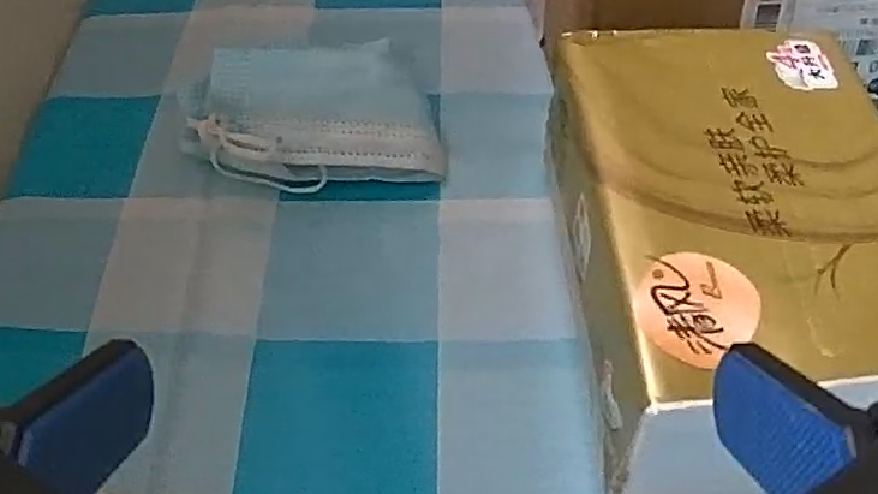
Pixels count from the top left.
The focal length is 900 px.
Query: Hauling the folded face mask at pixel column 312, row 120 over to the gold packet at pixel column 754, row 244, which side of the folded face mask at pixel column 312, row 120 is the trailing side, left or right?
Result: left
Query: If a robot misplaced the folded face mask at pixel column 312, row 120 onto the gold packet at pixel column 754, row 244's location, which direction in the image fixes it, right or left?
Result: left
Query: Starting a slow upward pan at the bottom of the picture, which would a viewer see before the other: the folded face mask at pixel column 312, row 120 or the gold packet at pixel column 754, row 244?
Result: the gold packet
